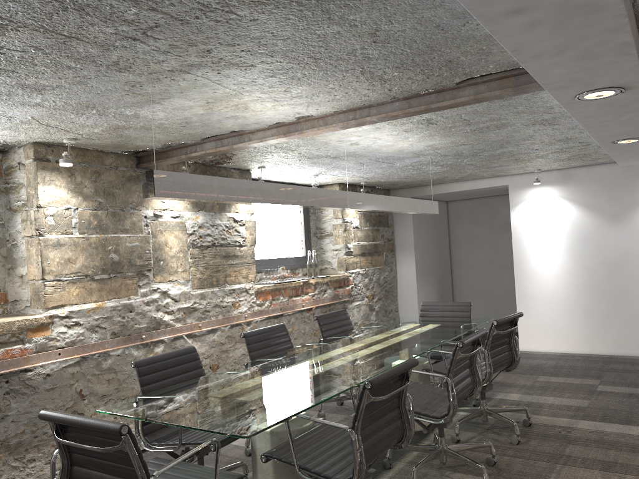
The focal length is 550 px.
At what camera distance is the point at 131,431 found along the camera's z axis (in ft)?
6.05

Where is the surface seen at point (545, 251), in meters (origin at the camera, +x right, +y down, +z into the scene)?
(2.68, 0.14, 6.56)

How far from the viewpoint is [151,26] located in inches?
73.0

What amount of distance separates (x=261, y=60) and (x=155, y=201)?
7.36 ft

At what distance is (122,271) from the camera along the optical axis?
154 inches

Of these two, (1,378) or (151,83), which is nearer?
(151,83)

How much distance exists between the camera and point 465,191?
7.20 m

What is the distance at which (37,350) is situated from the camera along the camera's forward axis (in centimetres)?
335

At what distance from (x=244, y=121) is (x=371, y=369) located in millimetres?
1593

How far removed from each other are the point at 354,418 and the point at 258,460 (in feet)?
2.64

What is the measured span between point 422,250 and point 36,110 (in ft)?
18.9

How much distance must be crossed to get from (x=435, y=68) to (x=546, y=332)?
5.01 m

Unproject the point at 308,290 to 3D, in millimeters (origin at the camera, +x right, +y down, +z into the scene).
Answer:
(-114, 533, 5794)

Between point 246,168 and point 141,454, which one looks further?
point 246,168

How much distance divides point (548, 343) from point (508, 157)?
2550 mm

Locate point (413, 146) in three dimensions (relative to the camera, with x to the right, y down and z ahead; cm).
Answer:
(75, -74, 442)

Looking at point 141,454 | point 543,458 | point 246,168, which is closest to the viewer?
point 141,454

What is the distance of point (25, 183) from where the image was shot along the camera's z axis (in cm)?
350

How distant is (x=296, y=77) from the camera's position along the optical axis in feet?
8.16

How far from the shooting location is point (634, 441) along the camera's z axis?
360cm

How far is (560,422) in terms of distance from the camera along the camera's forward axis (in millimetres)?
4064

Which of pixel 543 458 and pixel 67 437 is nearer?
pixel 67 437

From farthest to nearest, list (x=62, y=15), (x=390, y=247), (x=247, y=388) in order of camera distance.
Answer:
(x=390, y=247)
(x=247, y=388)
(x=62, y=15)
